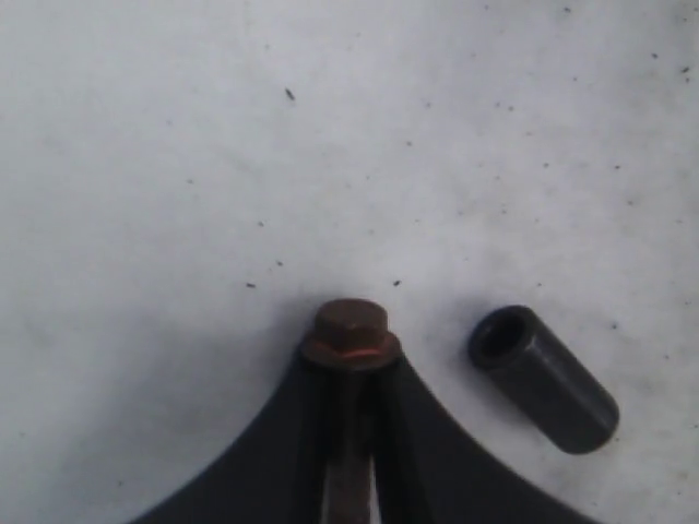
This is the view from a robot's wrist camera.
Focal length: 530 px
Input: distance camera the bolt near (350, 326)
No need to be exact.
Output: Its depth is about 10 centimeters.
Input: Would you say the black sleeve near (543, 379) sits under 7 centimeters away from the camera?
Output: no
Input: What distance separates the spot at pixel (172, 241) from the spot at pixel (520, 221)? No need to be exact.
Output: I'd say 7 centimeters.
